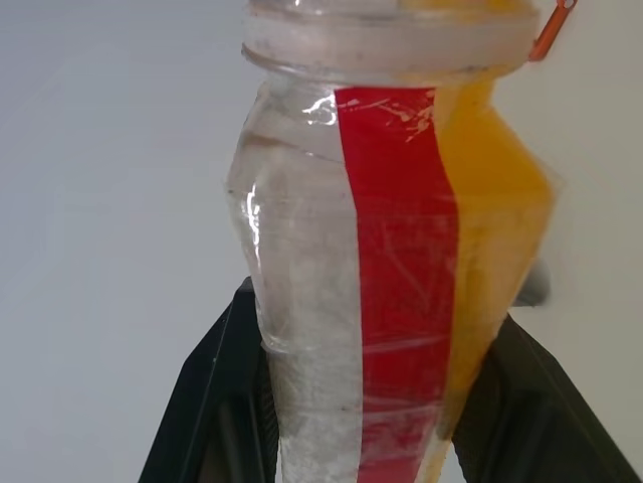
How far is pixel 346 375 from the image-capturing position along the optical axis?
6.6 cm

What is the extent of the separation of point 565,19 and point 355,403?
408 millimetres

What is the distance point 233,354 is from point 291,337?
0.034 ft

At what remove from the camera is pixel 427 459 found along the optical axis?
7.5 cm

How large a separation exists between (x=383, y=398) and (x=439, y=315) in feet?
0.060

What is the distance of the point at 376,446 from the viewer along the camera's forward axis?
0.073m

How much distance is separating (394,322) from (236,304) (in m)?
0.030

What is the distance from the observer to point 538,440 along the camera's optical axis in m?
0.063

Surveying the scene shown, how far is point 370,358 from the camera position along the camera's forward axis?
0.209 feet

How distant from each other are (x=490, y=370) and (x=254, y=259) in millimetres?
43

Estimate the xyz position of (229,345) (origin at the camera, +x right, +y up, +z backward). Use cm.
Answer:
(-1.5, -1.7, -6.7)

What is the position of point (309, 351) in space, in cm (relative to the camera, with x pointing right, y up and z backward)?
(-0.2, -1.8, -6.5)

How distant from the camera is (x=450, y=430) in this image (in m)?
0.074

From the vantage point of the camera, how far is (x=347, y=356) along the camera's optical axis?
0.210 ft

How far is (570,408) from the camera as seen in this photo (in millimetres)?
61

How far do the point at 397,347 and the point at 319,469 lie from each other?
0.035m

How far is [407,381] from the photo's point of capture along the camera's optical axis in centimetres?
6.5

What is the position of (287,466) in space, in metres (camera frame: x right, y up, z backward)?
(-0.007, -0.046, -0.081)
